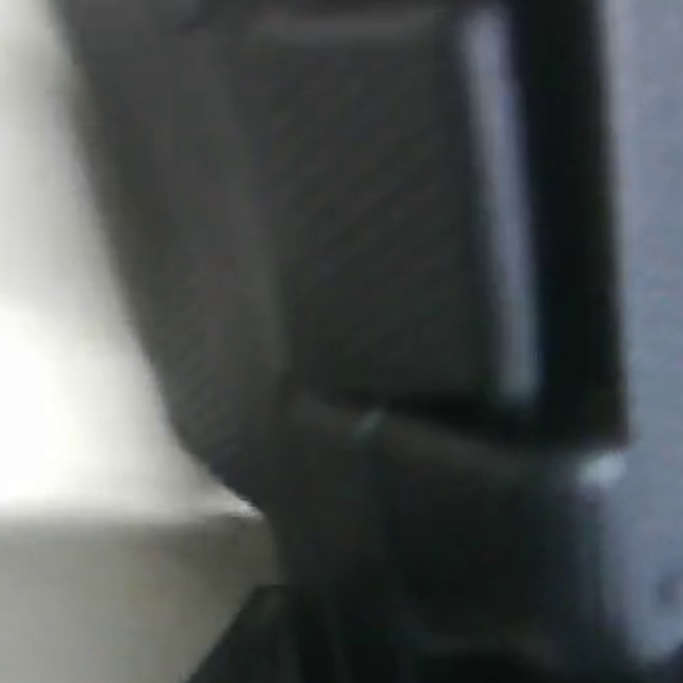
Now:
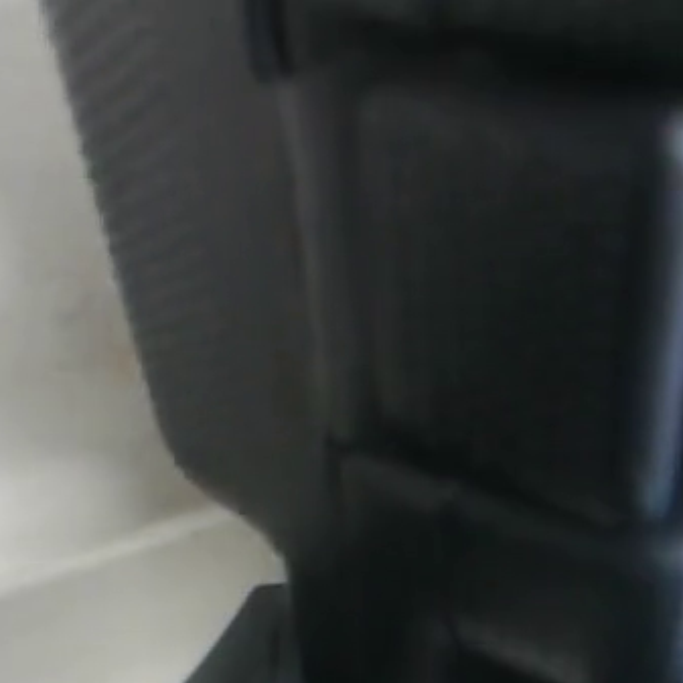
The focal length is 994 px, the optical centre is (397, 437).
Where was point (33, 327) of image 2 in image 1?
[31, 219]
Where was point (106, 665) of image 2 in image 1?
out of view
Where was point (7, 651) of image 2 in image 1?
out of view
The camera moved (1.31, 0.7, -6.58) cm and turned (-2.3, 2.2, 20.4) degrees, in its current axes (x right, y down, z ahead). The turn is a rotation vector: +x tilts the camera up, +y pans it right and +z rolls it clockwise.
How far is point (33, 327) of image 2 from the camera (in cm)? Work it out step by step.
In image 1: (31, 219)
Lens distortion: small
With the camera's turn undone = (31, 219) rotated by (2.3, -2.2, -20.4) degrees = (-77, 326)
Shift in x = -77 - 33 = -110 px
Pixels from centre = -77 - 397 = -474 px
Depth = (focal length * move right - pixels from centre * move ahead) / shift = (994 * 1.31 - (-474) * (-6.58)) / (-110) = (1302.14 - 3118.92) / (-110) = -1816.78 / (-110) = 16.5 cm
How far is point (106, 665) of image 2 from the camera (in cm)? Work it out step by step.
In image 1: out of view, so can't triangulate
Depth ≈ 17.6 cm
